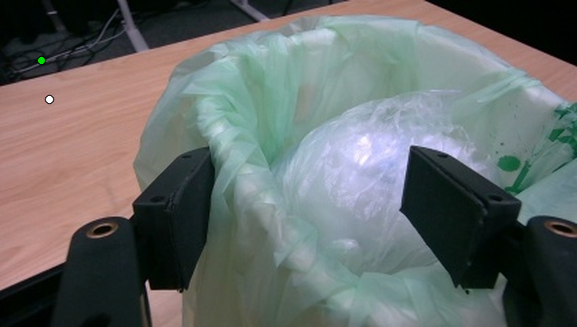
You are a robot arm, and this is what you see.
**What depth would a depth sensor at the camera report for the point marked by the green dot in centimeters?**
149.7 centimeters

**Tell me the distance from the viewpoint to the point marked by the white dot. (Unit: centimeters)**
33.9 centimeters

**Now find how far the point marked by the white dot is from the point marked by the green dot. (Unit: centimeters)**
158.6 centimeters

